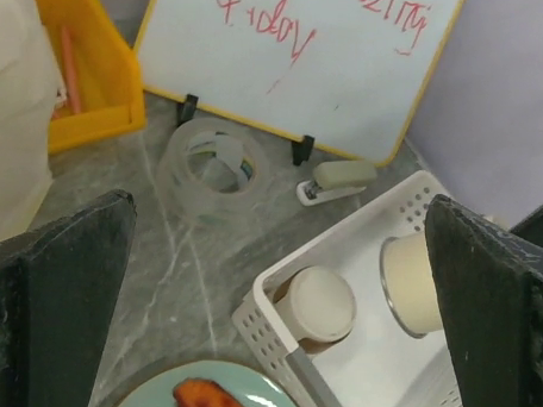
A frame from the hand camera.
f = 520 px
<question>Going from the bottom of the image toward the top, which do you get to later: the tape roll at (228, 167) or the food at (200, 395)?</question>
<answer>the tape roll</answer>
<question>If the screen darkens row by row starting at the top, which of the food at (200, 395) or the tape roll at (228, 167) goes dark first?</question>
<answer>the tape roll</answer>
